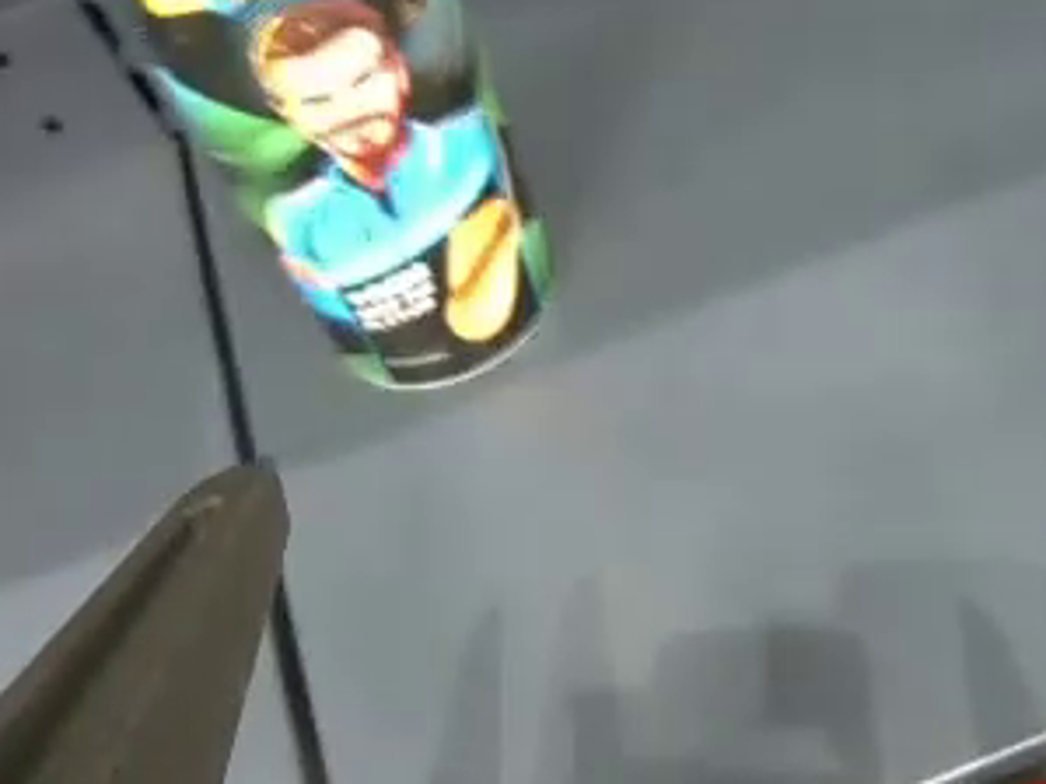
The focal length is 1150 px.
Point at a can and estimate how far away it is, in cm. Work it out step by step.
Pixel: (320, 68)
Edge pixels: (229, 163), (467, 30)
Size in the image = √((467 - 229)² + (163 - 30)²) = 273 px
Real size ≈ 5.5 cm
Distance from the camera = focal length × real size / size in the image = 1150 × 5.5 / 273 = 23.2 cm
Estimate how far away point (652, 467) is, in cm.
27.0
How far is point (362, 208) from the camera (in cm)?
24.0
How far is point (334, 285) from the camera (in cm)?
25.9
